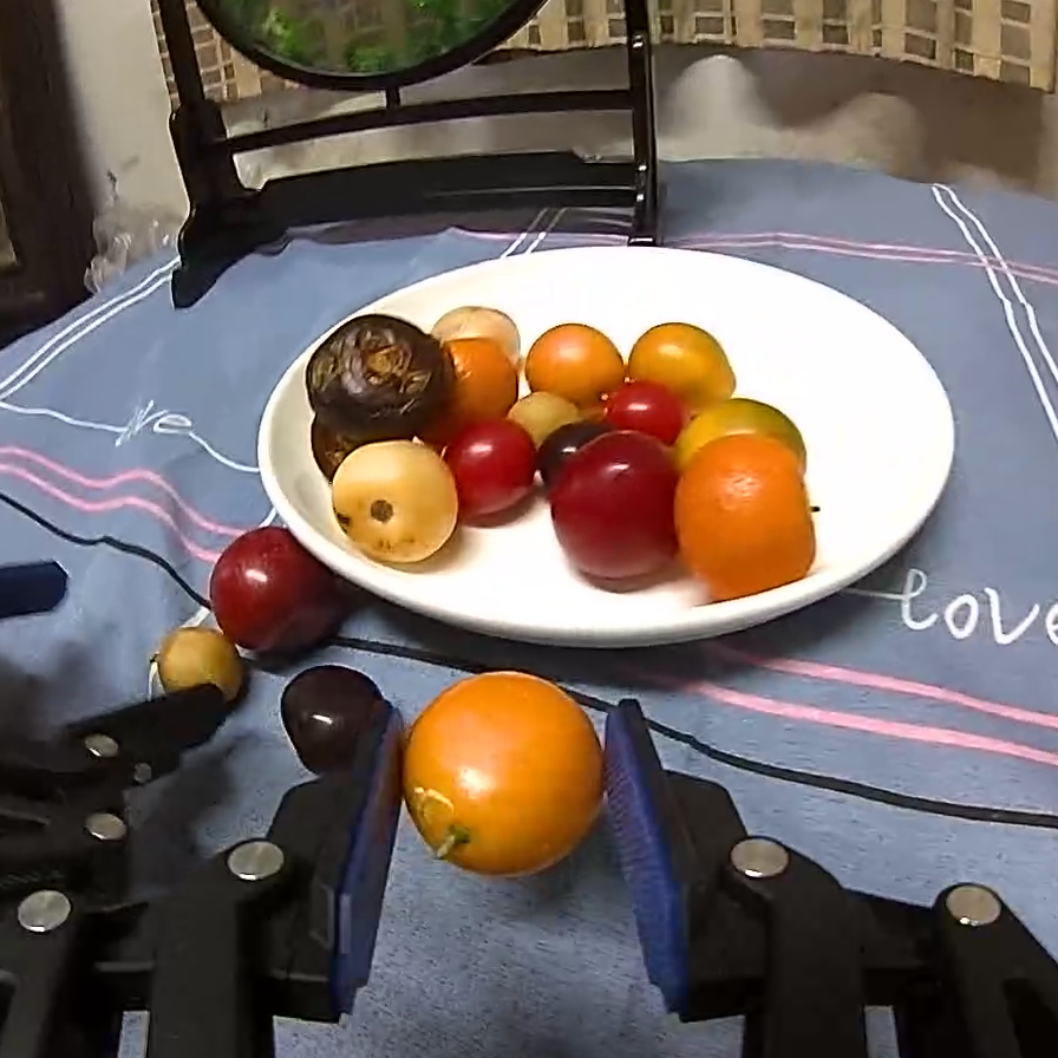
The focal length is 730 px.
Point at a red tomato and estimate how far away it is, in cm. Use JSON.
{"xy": [489, 457], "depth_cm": 22.7}
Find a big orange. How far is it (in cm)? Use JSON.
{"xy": [502, 771], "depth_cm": 10.9}
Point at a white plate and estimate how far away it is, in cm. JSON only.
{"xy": [810, 351], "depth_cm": 28.5}
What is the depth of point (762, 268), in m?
0.315
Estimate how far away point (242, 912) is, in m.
0.067
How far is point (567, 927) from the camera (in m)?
0.144
